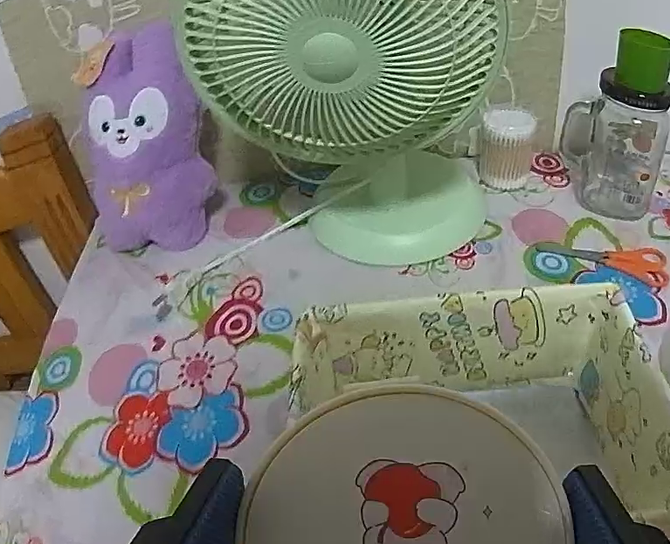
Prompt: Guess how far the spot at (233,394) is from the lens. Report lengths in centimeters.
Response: ~39.2cm

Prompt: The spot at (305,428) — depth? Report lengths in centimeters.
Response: ~11.3cm

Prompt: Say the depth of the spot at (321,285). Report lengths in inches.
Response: ~18.3in

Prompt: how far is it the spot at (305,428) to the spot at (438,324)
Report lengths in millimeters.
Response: ~207mm

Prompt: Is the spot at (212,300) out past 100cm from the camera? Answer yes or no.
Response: No

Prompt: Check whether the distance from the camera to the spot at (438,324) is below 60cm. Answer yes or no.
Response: Yes

